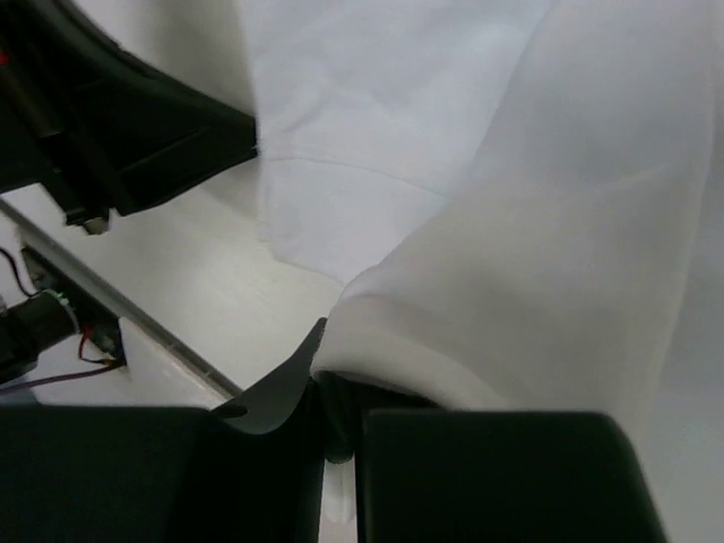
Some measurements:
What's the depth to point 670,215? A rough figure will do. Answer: It's about 14cm away.
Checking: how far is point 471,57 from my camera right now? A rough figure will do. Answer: That's 17cm.
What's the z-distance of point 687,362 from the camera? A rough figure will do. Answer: I'd estimate 18cm.
